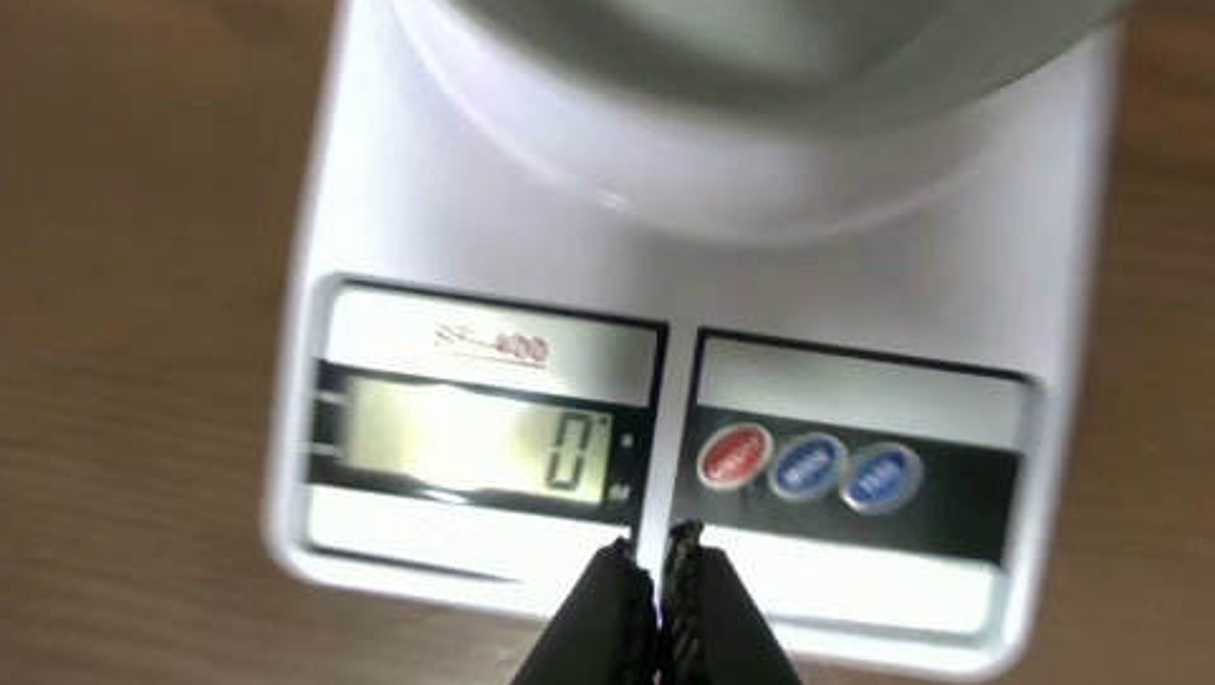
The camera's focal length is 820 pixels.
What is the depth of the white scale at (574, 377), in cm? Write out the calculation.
Actual span ~ 15.5 cm
Opposite edges: (297, 252), (1077, 363)
Span in pixels = sqrt((1077 - 297)**2 + (363 - 252)**2) = 788 px
Depth = focal length * actual span / span in pixels = 820 * 15.5 / 788 = 16.1 cm
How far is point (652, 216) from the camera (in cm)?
15.8
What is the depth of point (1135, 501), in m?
0.18
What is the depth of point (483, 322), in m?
0.16
